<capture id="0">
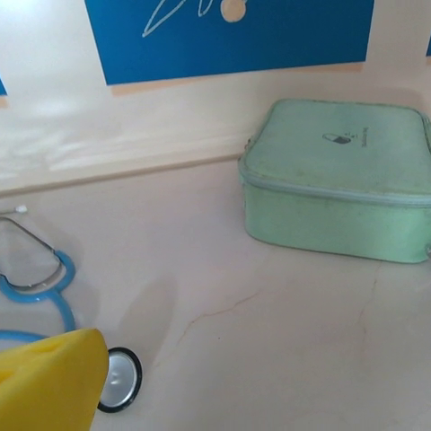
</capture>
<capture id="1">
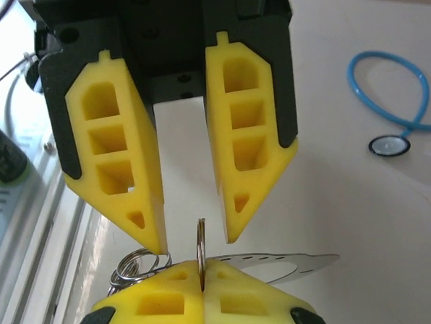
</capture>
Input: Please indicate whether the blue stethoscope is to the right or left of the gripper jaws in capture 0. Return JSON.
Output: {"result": "left"}
